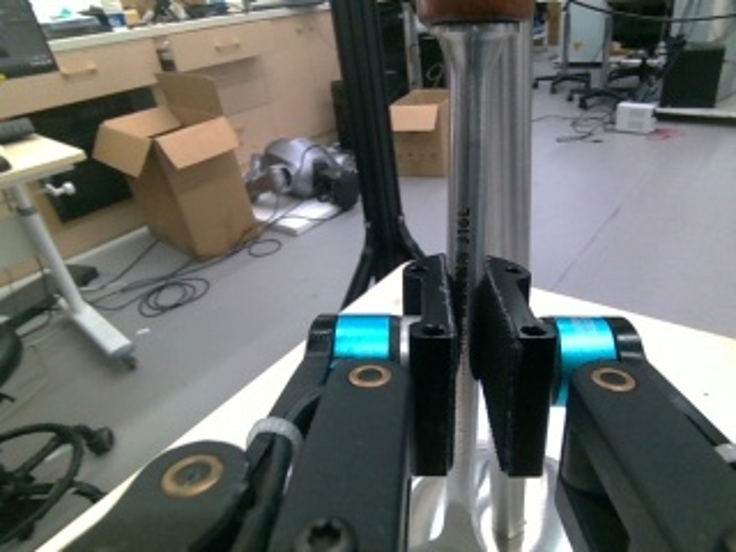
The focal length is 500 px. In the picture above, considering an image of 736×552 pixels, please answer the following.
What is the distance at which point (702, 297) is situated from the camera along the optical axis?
1465 mm

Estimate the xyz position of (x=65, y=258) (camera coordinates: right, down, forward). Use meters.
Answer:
(-1.303, -0.076, 2.272)

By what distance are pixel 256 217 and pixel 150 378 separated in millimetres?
974

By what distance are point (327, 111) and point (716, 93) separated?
7.964ft

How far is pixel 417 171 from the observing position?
2.565m

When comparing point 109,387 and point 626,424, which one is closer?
point 626,424

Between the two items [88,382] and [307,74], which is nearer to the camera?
[88,382]

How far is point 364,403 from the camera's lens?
0.211ft

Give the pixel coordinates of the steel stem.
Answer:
(484, 173)

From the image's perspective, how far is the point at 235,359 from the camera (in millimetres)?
1519

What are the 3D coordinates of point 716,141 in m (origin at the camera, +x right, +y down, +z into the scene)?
(1.959, -0.758, 2.613)

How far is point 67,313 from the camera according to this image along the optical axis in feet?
5.646

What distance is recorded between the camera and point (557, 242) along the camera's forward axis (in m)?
1.888

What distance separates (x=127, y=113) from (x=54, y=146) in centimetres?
113.4

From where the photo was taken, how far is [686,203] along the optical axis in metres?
2.015

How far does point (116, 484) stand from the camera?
1.190 metres

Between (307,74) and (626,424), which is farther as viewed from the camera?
(307,74)

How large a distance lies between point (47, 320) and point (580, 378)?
2.125 m
